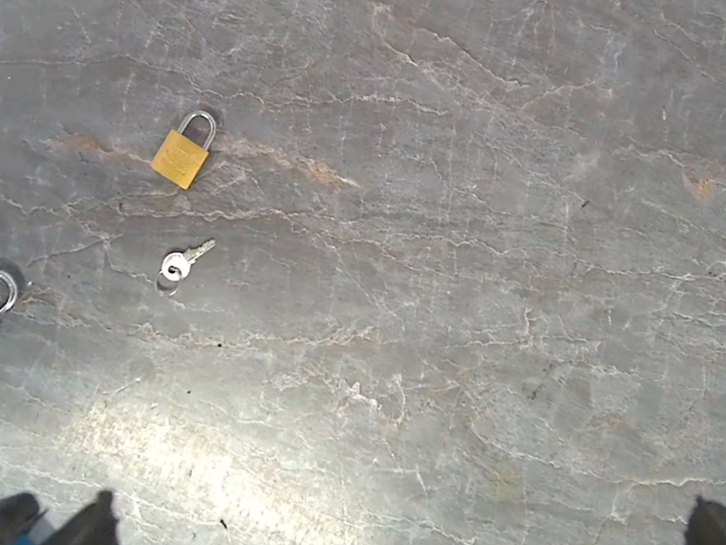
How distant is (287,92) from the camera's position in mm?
351

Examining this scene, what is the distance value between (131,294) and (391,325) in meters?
0.15

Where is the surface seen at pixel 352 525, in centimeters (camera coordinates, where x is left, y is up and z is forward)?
(0.4, -13.6, 36.7)

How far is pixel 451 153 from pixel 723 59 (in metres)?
0.19

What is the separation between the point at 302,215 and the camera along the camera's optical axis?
1.166 feet

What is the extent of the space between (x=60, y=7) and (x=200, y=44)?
8.3cm

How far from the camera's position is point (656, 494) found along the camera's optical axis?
1.216ft

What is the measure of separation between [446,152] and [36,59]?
9.76 inches

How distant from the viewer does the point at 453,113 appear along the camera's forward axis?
35.3 centimetres

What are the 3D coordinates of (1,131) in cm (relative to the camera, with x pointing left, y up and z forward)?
(20.8, 7.9, 35.0)

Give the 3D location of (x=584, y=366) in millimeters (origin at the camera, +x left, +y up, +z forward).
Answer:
(-138, -52, 364)

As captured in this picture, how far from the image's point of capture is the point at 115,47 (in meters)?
0.35

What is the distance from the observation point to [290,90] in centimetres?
35.1

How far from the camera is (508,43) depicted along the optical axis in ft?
1.15

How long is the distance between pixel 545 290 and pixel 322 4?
0.21 meters

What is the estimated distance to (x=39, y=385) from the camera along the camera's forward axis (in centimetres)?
35.9

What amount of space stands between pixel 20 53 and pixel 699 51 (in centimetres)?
41.7

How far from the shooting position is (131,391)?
360 millimetres
